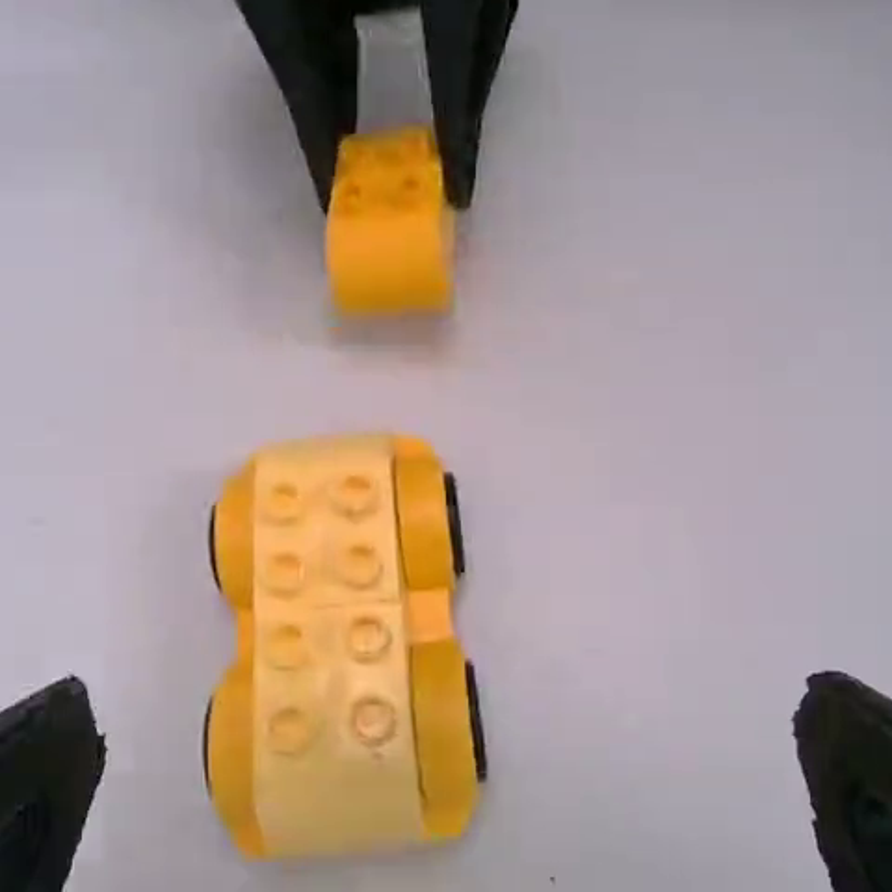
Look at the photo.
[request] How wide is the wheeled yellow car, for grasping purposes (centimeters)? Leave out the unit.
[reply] 4.9
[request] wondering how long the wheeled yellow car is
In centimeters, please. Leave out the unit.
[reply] 9.0
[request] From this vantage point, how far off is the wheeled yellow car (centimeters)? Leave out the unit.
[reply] 15.0
